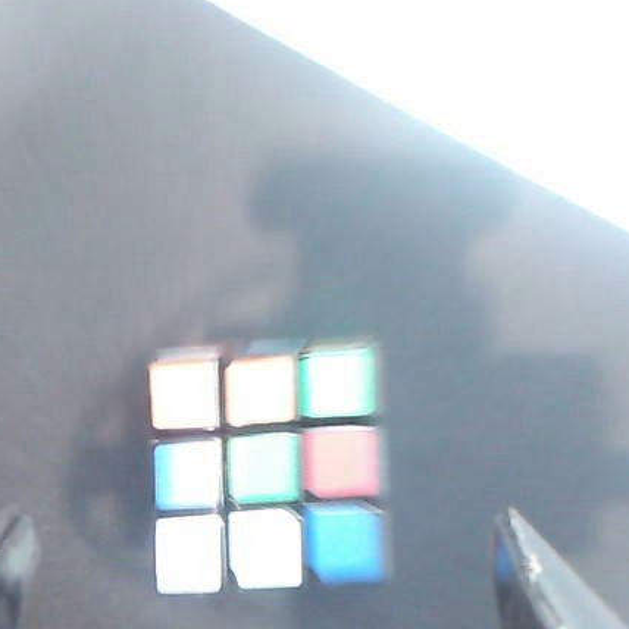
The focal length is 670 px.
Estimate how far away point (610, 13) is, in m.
0.225
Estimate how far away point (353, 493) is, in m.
0.169
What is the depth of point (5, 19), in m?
0.229
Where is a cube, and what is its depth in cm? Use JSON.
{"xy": [263, 534], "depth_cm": 16.8}
